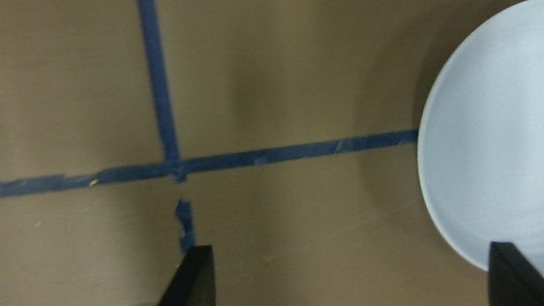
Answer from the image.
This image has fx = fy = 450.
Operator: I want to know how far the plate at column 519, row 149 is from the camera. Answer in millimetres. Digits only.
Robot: 329
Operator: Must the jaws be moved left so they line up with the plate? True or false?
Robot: False.
